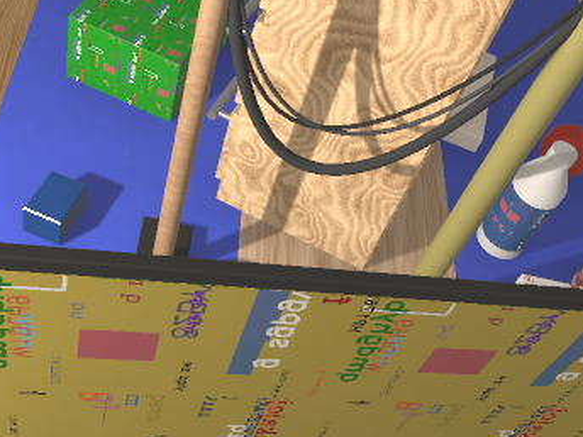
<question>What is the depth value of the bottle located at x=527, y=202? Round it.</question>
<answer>89 centimeters</answer>
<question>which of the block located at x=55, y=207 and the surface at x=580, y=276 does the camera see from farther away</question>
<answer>the surface at x=580, y=276</answer>
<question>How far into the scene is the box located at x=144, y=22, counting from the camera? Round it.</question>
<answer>93 centimeters</answer>
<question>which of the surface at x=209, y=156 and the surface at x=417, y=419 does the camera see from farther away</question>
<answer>the surface at x=209, y=156</answer>
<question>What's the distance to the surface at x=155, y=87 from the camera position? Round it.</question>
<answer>93 centimeters</answer>
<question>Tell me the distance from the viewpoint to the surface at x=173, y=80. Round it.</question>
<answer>92 centimeters</answer>
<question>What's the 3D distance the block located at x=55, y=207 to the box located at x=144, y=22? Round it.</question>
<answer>26 centimeters</answer>
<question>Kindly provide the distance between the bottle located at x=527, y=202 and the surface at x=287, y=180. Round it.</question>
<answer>27 centimeters</answer>
